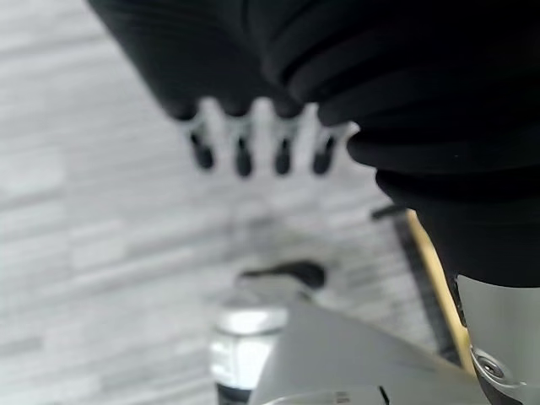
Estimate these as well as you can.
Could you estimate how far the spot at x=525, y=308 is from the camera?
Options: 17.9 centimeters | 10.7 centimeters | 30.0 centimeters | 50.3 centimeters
10.7 centimeters
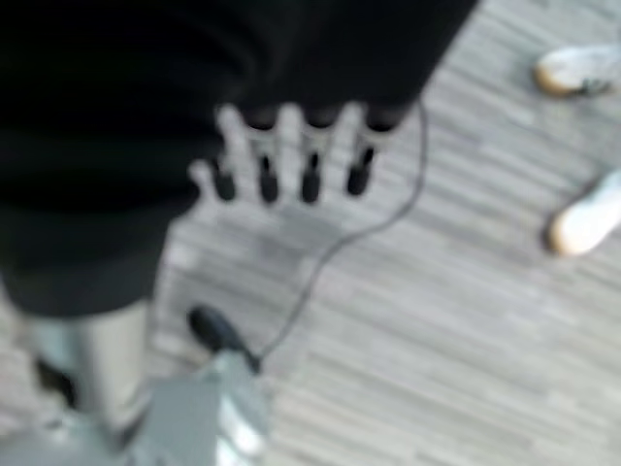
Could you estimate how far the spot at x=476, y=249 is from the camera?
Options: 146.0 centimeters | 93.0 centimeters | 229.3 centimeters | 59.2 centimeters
59.2 centimeters
